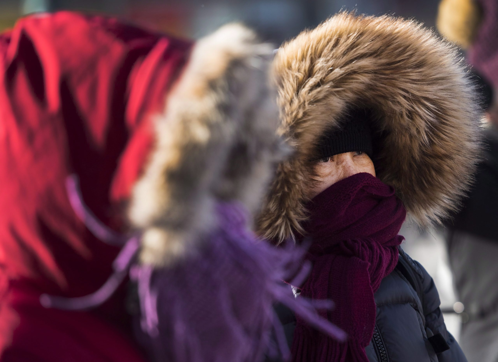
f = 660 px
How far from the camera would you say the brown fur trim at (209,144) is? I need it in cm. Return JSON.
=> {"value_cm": 100.8}
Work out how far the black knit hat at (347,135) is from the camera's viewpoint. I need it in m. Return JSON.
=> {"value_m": 1.492}
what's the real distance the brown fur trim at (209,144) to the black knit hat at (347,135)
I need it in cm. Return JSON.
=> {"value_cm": 56.3}
